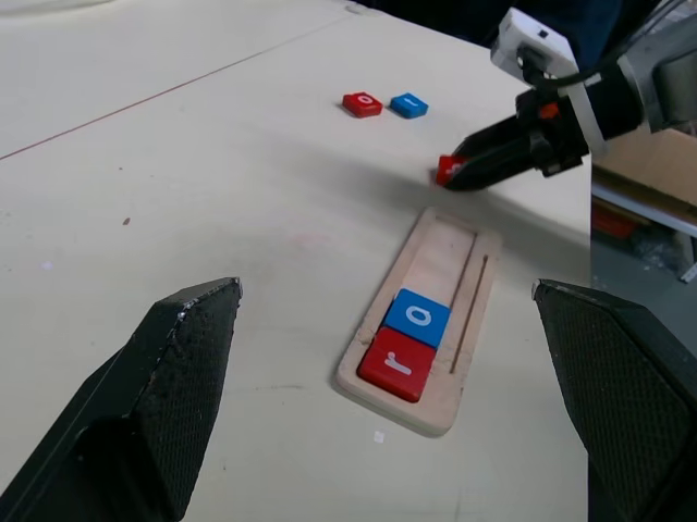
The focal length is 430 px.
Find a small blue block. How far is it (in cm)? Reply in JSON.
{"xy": [419, 318], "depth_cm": 23.8}
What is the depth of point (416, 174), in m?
0.374
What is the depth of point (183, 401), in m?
0.070
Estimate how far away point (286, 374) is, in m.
0.209
